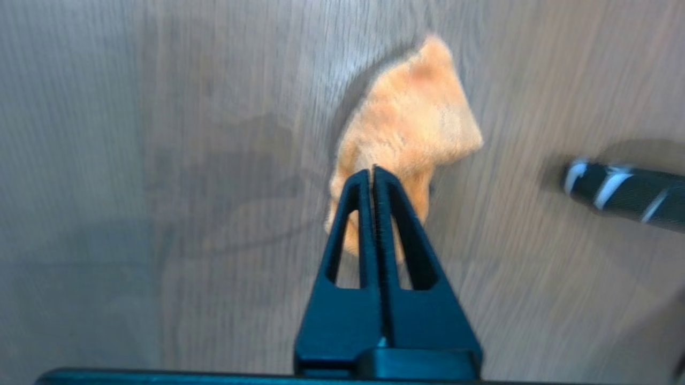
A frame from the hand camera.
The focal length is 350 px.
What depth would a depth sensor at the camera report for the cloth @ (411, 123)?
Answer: 9.7 inches
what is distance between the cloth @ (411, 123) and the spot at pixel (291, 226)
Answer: 5.0 inches
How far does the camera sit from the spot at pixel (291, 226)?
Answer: 11.4 inches
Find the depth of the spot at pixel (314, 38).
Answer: 9.7 inches
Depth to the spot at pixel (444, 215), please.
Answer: 12.6 inches
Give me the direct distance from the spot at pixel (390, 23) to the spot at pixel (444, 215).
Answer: 6.7 inches
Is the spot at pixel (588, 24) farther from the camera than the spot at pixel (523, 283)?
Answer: No
